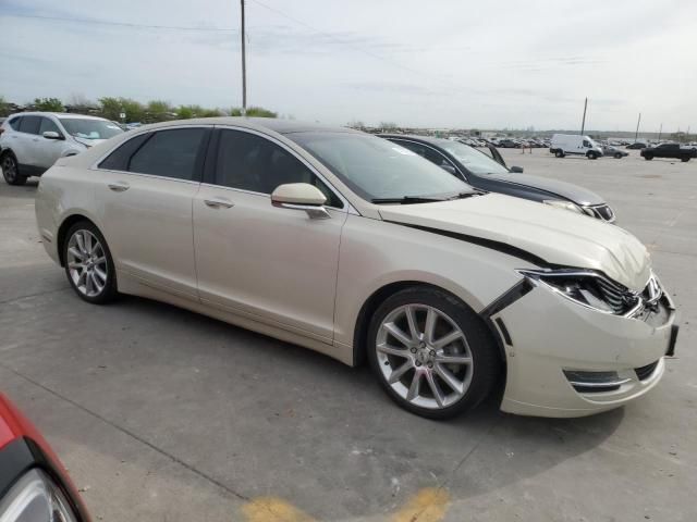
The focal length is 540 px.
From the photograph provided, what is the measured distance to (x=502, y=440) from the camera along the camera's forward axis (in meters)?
2.87

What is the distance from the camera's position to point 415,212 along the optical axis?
3.10 meters

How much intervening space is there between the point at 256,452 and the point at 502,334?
4.45ft

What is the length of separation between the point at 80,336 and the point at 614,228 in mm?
3830

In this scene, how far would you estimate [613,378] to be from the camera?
8.95ft

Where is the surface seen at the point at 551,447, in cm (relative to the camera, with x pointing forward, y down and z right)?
(283, 98, 106)

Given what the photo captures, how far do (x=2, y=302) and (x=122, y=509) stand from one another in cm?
320

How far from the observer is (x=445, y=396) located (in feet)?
9.80

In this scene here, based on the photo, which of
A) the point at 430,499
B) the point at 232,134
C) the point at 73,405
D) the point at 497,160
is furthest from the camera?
the point at 497,160

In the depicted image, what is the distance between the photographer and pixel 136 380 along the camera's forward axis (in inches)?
133

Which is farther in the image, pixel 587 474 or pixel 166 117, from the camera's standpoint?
pixel 166 117

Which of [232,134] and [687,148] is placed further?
[687,148]

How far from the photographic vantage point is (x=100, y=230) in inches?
173

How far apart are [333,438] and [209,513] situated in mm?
770

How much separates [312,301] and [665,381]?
95.9 inches

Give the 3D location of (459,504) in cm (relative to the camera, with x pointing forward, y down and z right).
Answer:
(238, 107, 49)

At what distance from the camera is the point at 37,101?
46.4 m

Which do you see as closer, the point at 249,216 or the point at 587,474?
the point at 587,474

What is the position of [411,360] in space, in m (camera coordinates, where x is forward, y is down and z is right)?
(3.05, 0.56, 0.35)

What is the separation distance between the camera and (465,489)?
2475mm

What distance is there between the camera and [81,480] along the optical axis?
2.45m

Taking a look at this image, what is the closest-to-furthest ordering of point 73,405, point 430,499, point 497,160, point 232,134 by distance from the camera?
point 430,499
point 73,405
point 232,134
point 497,160

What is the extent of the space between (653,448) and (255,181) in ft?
9.25
